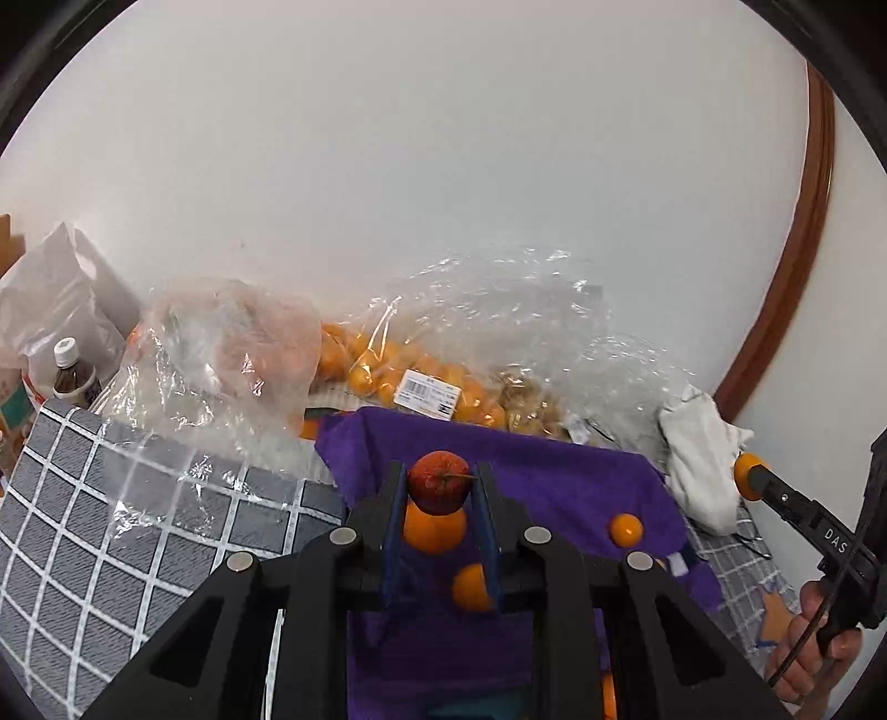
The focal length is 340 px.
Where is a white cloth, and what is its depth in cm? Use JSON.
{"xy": [707, 446], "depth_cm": 34.0}
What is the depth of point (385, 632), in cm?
15.4
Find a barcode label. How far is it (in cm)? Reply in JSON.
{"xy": [429, 396], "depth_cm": 33.1}
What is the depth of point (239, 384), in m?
0.22
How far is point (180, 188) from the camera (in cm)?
26.3
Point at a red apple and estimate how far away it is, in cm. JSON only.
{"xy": [438, 481], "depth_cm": 10.9}
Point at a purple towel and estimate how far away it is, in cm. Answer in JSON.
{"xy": [423, 651], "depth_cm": 15.4}
